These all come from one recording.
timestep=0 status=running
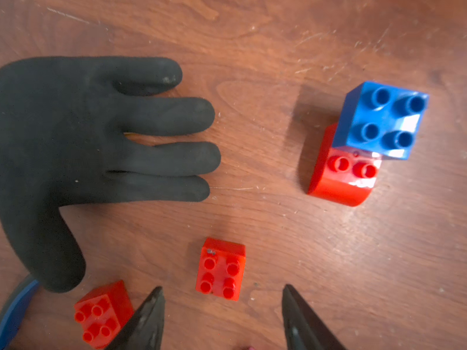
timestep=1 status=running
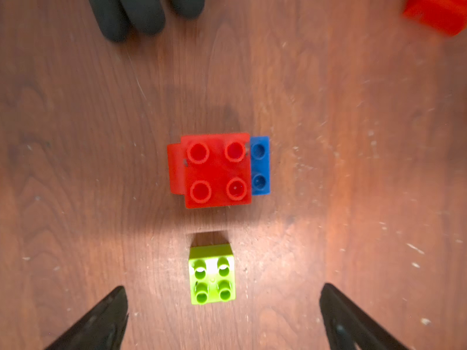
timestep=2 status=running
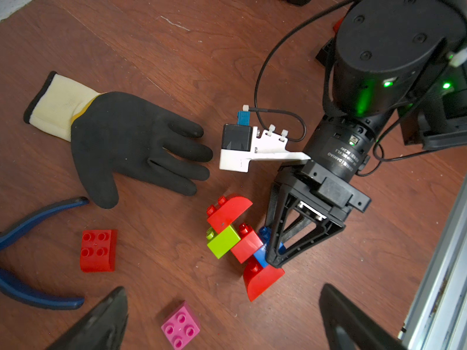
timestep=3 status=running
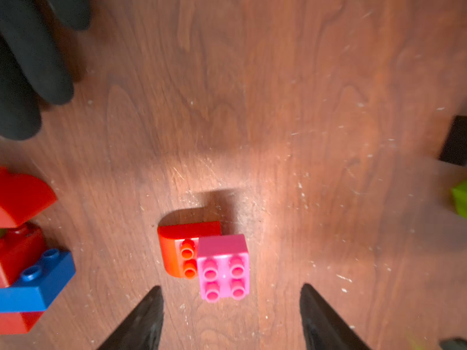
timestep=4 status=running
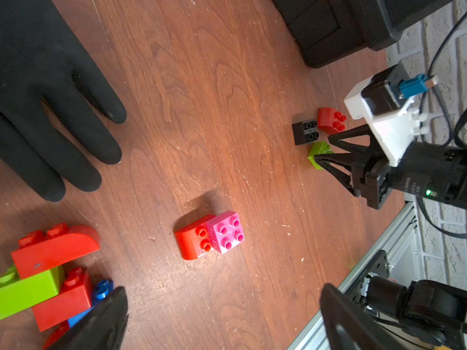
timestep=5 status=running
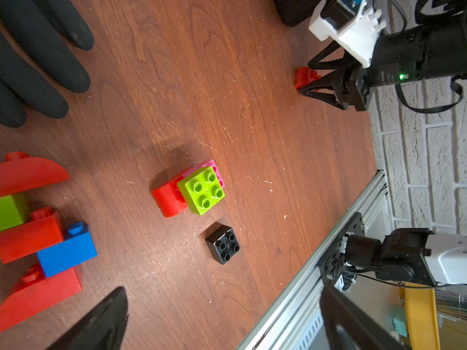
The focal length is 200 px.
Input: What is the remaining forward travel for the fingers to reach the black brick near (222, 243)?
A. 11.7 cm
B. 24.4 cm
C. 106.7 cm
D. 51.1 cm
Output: A
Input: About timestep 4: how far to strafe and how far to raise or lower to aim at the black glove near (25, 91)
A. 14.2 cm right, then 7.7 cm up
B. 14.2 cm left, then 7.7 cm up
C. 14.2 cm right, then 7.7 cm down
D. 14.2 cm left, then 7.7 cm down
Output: B
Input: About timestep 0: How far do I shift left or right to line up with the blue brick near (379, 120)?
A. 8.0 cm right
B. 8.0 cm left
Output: A
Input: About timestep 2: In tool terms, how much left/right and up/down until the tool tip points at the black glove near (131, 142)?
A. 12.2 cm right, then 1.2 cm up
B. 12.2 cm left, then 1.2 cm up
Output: B
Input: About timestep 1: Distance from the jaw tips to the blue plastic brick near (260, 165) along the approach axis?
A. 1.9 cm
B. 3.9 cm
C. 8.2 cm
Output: B
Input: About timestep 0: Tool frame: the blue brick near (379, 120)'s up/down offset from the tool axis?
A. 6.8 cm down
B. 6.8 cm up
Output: B
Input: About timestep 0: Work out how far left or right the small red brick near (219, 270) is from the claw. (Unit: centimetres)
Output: 0.4 cm left.
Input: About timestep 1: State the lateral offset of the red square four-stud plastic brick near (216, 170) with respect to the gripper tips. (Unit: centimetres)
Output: 0.4 cm left.
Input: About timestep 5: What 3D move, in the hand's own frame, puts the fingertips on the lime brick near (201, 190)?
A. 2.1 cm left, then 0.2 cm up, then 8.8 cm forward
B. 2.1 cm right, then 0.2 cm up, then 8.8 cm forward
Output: A
